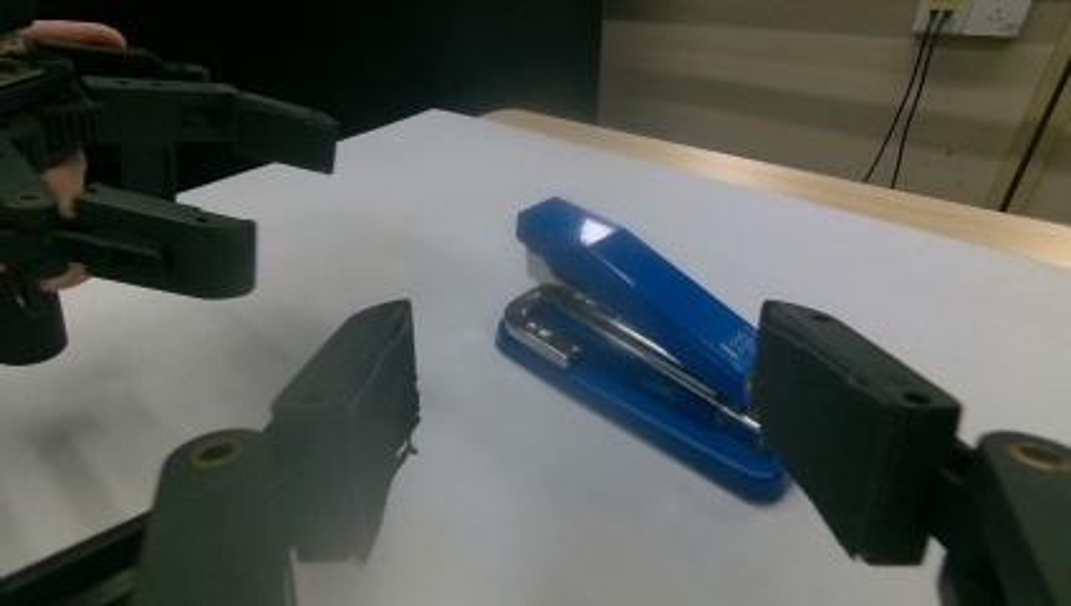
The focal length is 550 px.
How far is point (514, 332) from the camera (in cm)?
23.6
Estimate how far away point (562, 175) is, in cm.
40.4
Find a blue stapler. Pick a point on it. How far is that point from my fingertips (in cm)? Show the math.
Where the fingertips would meet: at (578, 334), depth ≈ 11.2 cm
Blue stapler: at (620, 329), depth ≈ 21.2 cm
Ahead = object depth − fingertip depth = 21.2 − 11.2 = 10.0 cm
Right of the fingertips ≈ 2.4 cm
Down from the fingertips ≈ 0.4 cm
Total distance = √(ahead² + right² + down²) = √(10.0² + 2.4² + 0.4²) = 10.3 cm
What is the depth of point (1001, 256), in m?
0.28
